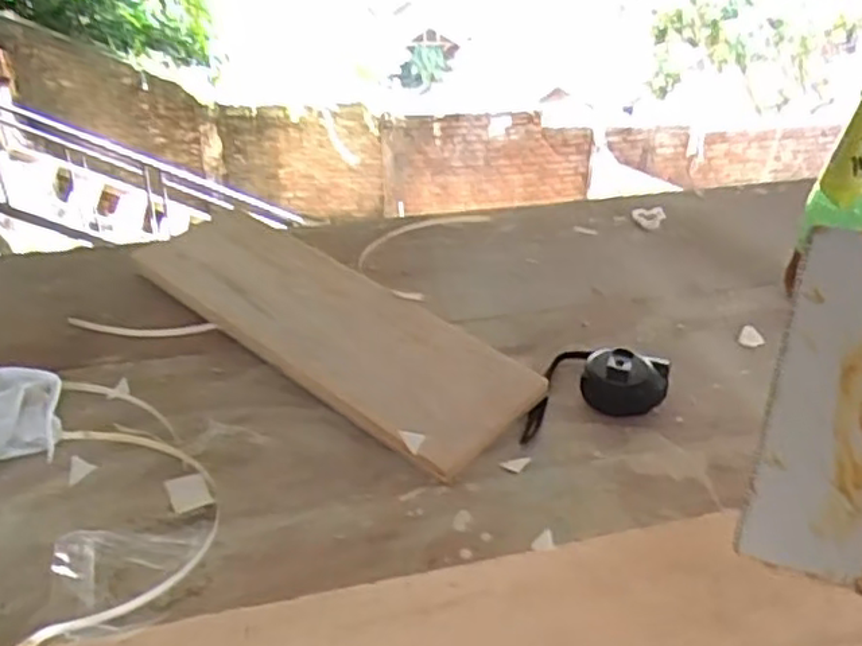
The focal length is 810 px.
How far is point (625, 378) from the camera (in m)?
0.64
